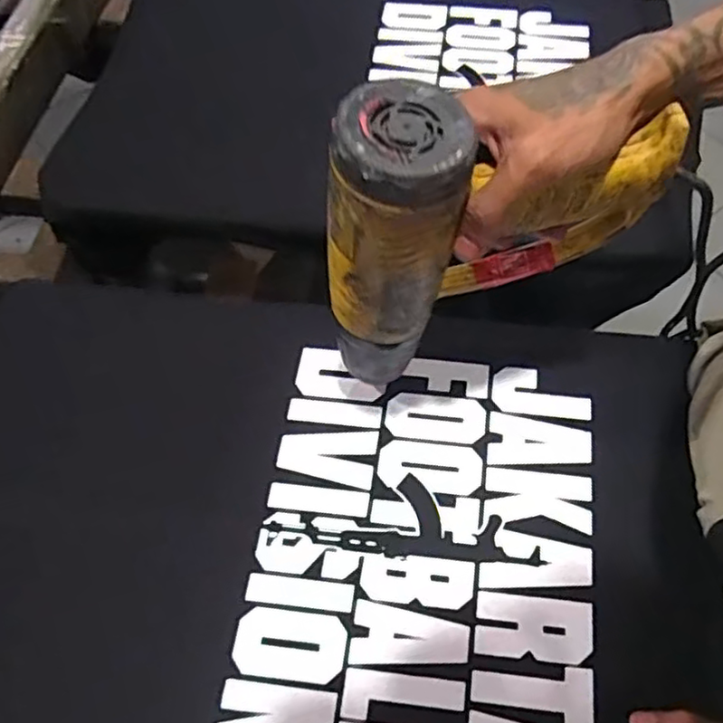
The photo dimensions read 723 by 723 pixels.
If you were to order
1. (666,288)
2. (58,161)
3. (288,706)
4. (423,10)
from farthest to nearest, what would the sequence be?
(423,10)
(58,161)
(666,288)
(288,706)

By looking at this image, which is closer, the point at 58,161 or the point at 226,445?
the point at 226,445

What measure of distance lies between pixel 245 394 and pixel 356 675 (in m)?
0.227

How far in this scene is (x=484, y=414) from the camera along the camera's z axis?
510 mm

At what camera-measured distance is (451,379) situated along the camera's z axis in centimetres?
53.2

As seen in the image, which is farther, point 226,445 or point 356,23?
point 356,23

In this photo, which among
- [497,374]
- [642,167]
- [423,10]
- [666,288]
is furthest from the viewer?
[423,10]

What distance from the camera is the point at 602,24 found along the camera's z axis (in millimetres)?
753

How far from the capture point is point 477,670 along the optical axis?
0.415m

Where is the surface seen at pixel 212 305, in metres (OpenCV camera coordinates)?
(-0.125, -0.045, 0.580)

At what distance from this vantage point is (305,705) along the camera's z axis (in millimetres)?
413

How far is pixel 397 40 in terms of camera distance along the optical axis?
29.78 inches

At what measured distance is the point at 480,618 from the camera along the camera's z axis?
43.3cm

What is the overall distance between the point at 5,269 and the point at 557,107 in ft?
1.830

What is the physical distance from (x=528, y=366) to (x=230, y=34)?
51.8 centimetres

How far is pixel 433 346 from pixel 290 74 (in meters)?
0.412

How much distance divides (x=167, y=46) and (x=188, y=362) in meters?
0.410

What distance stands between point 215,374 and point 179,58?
413mm

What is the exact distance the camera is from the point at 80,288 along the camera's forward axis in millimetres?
565

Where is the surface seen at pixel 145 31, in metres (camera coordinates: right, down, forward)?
(-0.228, -0.350, 0.752)

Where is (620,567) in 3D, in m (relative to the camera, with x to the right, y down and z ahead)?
(0.182, 0.145, 0.438)

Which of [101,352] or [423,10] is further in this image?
[423,10]

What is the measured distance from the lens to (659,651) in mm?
404
